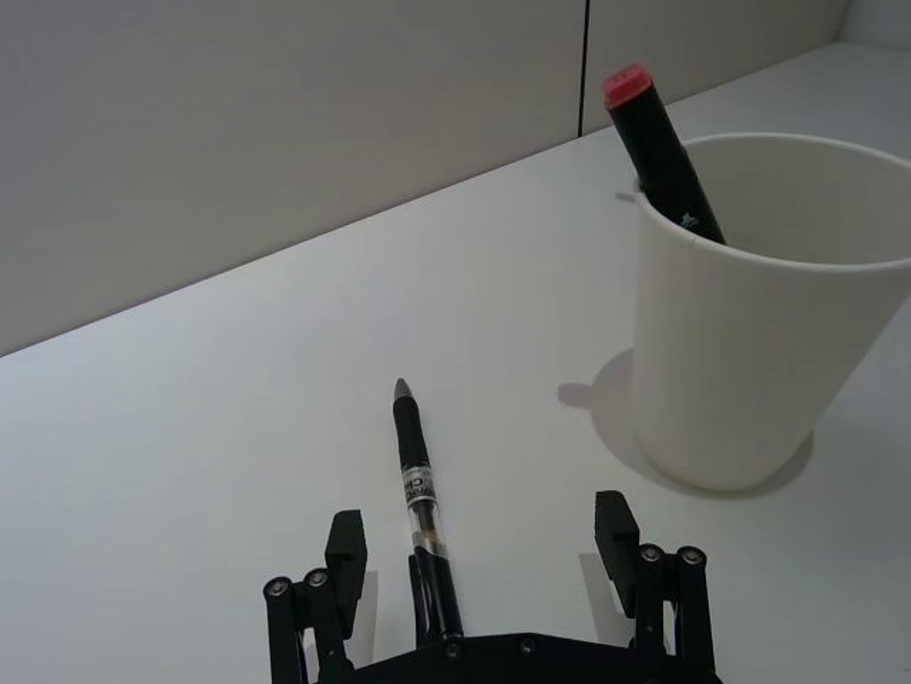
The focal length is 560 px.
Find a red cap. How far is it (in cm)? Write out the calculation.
Location: (627, 86)
Edges: (605, 96), (647, 73)
Apparent size = √((647 − 605)² + (96 − 73)²) = 48 px
True size ≈ 1.3 cm
Depth = focal length × true size / apparent size = 560 × 1.3 / 48 = 15.2 cm
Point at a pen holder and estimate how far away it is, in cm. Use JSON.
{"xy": [740, 358], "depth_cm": 17.1}
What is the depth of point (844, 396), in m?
0.263
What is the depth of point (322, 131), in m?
0.364
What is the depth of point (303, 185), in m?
0.376
